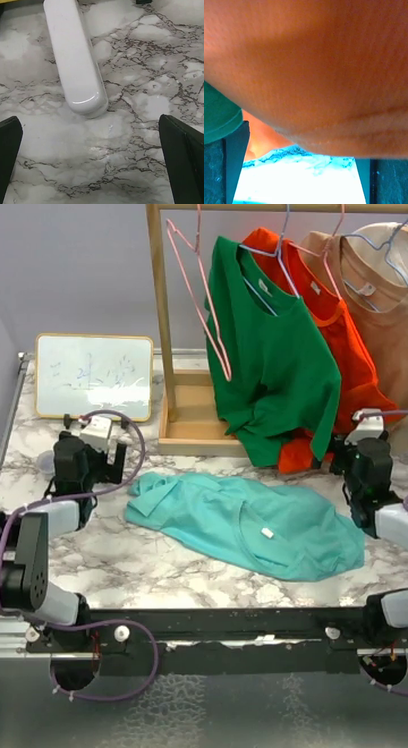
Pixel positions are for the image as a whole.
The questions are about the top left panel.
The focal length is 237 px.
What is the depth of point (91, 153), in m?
0.194
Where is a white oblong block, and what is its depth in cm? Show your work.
Location: (75, 53)
Opposite edges: (55, 60), (92, 50)
Span in the image = √((92 − 55)² + (60 − 50)²) = 38 px
Real span ≈ 2.9 cm
Distance from the camera = focal length × real span ÷ span in the image = 237 × 2.9 ÷ 38 = 18.1 cm
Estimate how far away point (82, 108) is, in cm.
17.0
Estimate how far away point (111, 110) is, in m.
0.200
